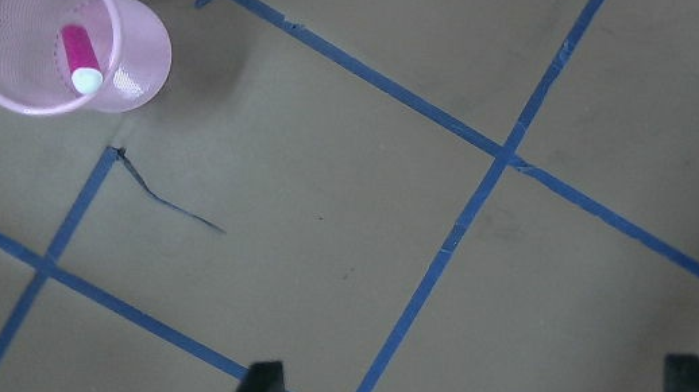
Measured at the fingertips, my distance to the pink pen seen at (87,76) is 11.0 inches.
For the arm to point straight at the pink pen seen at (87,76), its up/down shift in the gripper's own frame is 3.0 inches up.
